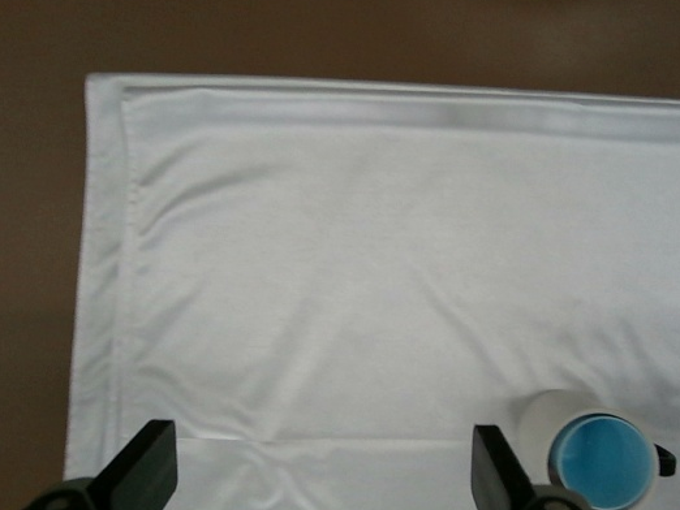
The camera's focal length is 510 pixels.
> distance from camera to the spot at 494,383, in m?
0.490m.
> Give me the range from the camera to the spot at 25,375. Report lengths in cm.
Maybe 52.1cm.
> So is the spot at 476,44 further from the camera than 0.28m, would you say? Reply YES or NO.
YES
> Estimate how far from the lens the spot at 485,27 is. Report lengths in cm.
Depth: 50.4cm.
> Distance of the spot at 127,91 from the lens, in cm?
Maybe 51.9cm.
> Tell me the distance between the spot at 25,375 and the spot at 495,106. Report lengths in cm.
roughly 54.8cm
